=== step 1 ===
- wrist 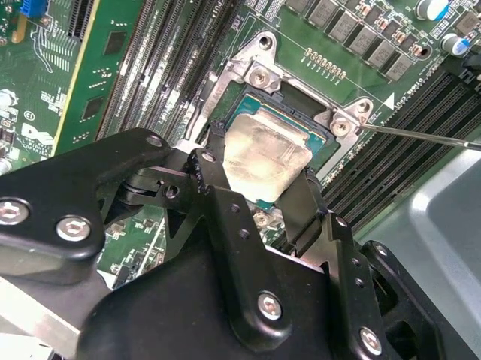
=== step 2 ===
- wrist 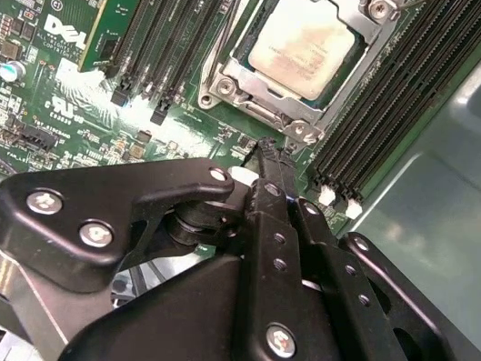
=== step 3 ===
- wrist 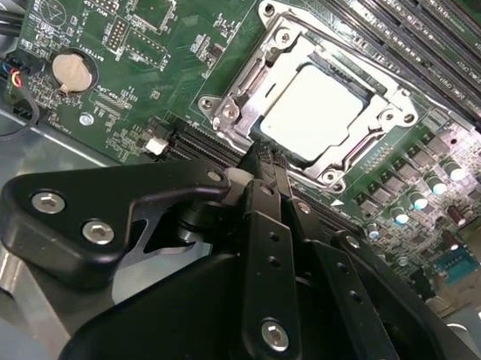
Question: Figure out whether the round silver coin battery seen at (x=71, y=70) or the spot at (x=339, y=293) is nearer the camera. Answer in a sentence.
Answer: Pretty sure it's the spot at (x=339, y=293).

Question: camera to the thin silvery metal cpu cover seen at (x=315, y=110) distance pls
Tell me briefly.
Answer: Depth: 17.8 cm.

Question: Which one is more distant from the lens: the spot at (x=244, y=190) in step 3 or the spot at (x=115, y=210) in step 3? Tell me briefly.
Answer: Farther: the spot at (x=244, y=190) in step 3

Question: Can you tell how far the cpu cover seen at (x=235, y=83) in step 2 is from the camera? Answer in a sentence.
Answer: It's 18.6 cm away.

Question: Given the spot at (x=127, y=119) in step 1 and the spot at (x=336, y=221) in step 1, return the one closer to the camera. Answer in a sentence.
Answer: That would be the spot at (x=336, y=221) in step 1.

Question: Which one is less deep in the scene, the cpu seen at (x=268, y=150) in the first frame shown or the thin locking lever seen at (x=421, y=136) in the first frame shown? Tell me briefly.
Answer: The thin locking lever, by the look of it.

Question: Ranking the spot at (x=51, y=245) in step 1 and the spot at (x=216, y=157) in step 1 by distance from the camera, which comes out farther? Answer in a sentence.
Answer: The spot at (x=216, y=157) in step 1 is farther.

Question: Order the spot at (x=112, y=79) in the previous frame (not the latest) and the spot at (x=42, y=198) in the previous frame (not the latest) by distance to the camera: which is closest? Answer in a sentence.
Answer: The spot at (x=42, y=198) in the previous frame (not the latest) is closer to the camera.

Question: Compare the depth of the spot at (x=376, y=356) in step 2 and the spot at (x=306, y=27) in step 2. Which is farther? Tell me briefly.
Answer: The spot at (x=306, y=27) in step 2, I'd say.

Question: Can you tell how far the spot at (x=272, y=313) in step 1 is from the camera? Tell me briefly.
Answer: Around 6.1 cm.

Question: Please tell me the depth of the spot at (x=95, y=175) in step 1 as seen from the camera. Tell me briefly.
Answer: Around 7.7 cm.

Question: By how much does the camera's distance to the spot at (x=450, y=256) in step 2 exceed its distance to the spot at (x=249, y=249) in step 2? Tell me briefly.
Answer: Estimated 7.5 cm.

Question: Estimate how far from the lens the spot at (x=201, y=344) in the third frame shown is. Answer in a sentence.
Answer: That's 6.2 cm.

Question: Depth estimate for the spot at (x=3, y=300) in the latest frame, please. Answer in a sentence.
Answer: I'd estimate 7.5 cm.

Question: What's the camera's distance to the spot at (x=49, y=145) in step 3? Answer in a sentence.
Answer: The depth is 19.2 cm.

